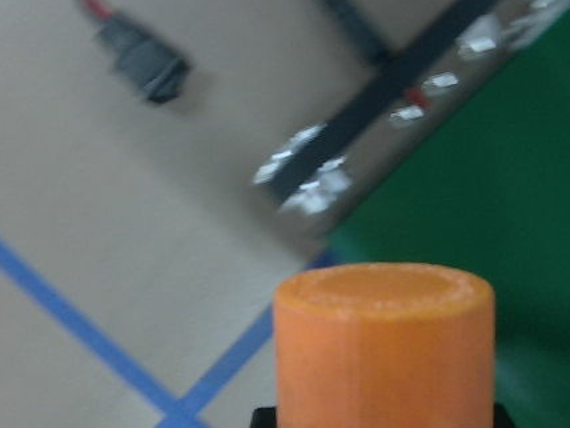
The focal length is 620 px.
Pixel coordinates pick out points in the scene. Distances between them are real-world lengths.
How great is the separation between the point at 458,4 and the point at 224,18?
0.318 feet

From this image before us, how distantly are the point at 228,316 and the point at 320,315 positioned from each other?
0.154 m

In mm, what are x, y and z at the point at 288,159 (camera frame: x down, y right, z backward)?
(-22, 1, -248)

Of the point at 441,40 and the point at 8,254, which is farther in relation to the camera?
the point at 8,254

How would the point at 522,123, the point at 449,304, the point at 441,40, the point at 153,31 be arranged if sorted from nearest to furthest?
the point at 449,304 < the point at 522,123 < the point at 441,40 < the point at 153,31

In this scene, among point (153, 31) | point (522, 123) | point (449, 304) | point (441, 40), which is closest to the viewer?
point (449, 304)

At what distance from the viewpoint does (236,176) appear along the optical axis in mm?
267

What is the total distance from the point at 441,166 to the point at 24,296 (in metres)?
0.197

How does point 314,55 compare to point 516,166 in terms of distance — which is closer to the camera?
point 516,166

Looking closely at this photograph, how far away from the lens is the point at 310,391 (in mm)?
127

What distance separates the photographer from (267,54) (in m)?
0.263

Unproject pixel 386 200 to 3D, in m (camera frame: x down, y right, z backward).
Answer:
(-0.004, 0.034, -0.204)

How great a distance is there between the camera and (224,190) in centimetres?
26.9

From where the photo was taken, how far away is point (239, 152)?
267 millimetres

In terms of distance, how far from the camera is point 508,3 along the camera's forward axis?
0.237 metres

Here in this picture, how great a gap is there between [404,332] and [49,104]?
21.4cm

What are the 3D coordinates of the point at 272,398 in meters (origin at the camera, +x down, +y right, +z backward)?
(0.082, -0.006, -0.275)

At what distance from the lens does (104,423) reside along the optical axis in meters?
0.288

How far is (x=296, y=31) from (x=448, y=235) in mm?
114

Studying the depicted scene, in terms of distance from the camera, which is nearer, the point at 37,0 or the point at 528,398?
the point at 528,398

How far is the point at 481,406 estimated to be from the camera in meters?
0.128

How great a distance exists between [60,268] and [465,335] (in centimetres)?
21.1

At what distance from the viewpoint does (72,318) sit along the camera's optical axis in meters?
0.285
